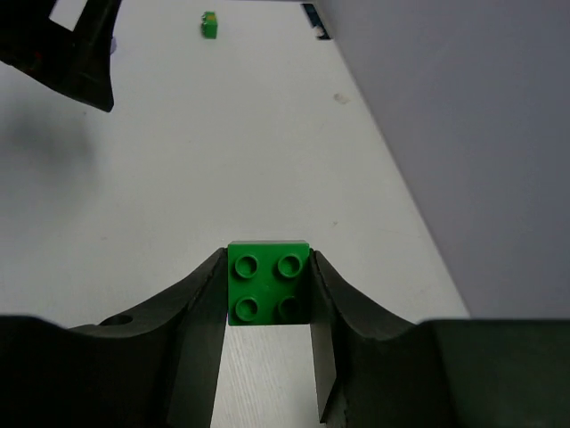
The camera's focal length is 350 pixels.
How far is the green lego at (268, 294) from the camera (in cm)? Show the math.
Real size ~ 3.1 cm
Edge pixels: (268, 242), (268, 324)
Apparent size = 324 - 242 = 82 px
Depth = focal length * real size / apparent size = 350 * 3.1 / 82 = 13.2 cm
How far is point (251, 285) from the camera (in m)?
0.133
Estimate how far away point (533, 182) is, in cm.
43.3
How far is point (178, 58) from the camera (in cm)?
59.9
